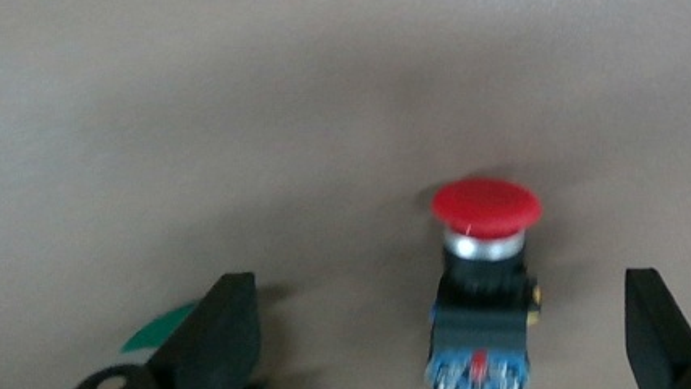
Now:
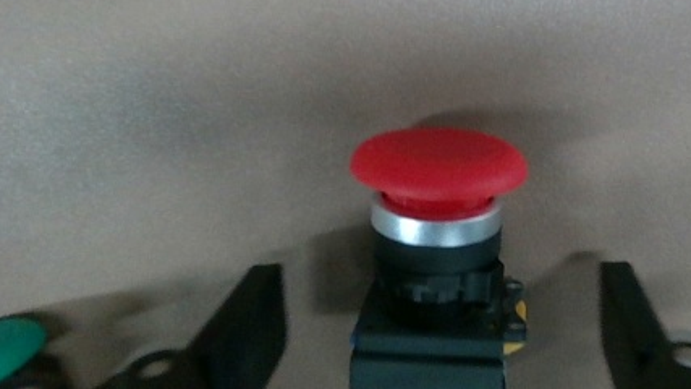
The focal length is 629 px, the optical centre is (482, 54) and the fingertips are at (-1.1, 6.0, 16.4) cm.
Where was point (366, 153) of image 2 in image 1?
[438, 198]
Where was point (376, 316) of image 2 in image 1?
[447, 299]
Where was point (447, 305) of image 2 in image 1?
[492, 294]
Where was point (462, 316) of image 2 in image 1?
[501, 299]
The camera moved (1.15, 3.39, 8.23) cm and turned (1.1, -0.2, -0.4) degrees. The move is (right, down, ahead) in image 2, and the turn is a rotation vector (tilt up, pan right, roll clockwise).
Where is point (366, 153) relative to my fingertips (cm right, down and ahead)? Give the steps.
In image 1: (438, 198)
Lens distortion: small
Corrected for the turn = (438, 198) rotated by (-1.1, 0.2, 0.4) degrees = (439, 210)
Parallax in x = 439 - 366 = 73 px
Pixels from centre = 439 - 482 = -43 px
Depth = (focal length · move right - pixels from centre · move ahead) / parallax = (629 · 1.15 - (-43) · 8.23) / 73 = (723.35 - (-353.89)) / 73 = 1077.24 / 73 = 14.8 cm
Right of the camera = (x - centre x) · depth / focal length = (366 - 482) · 14.8 / 629 = -2.7 cm
Down from the camera = (y - centre y) · depth / focal length = (153 - 54) · 14.8 / 629 = 2.3 cm
From the fingertips = (right, down, depth) - fingertips = (-2.7, 2.3, 14.8) - (-1.1, 6.0, 16.4) = (-1.6, -3.7, -1.6) cm
Between the fingers? no
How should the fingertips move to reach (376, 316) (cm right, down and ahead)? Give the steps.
In image 1: (447, 299)
Lens distortion: small
Corrected for the turn = (447, 299) rotated by (-1.1, 0.2, 0.4) degrees = (447, 313)
Parallax in x = 447 - 376 = 71 px
Pixels from centre = 447 - 482 = -35 px
Depth = (focal length · move right - pixels from centre · move ahead) / parallax = (629 · 1.15 - (-35) · 8.23) / 71 = (723.35 - (-288.05)) / 71 = 1011.4 / 71 = 14.2 cm
Right of the camera = (x - centre x) · depth / focal length = (376 - 482) · 14.2 / 629 = -2.4 cm
Down from the camera = (y - centre y) · depth / focal length = (316 - 54) · 14.2 / 629 = 5.9 cm
From the fingertips = (right, down, depth) - fingertips = (-2.4, 5.9, 14.2) - (-1.1, 6.0, 16.4) = (-1.3, -0.1, -2.2) cm
Between the fingers? yes
